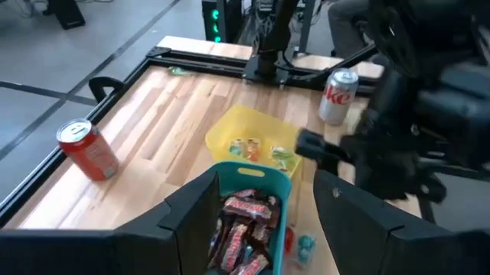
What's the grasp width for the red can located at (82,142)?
Just about 6.5 cm.
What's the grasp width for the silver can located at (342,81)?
Just about 6.3 cm.
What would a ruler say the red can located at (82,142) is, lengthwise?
That's around 12.7 cm.
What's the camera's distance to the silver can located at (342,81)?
It's 51.8 cm away.
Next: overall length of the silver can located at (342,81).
That's around 13.1 cm.
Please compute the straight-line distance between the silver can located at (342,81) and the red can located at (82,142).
About 50.6 cm apart.
